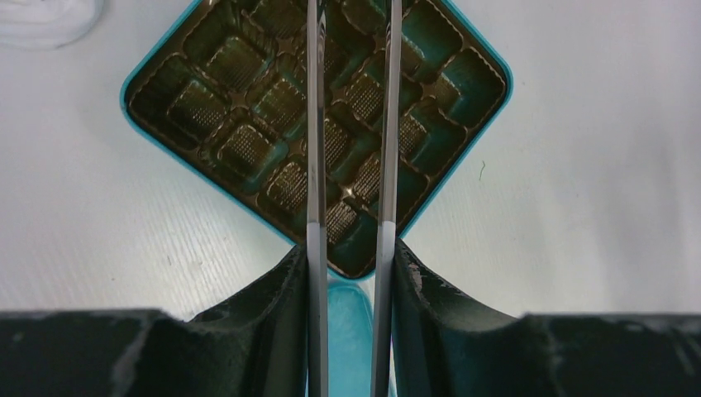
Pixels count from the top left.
* **more remote of the surface at (283, 321) and the surface at (468, 271):** The surface at (468, 271)
* **more remote of the surface at (599, 343) and the surface at (410, 26):** The surface at (410, 26)
* **more remote of the surface at (279, 337) and the surface at (410, 53):** The surface at (410, 53)
* **the surface at (410, 26) to the surface at (599, 343) straight line:** 24 cm
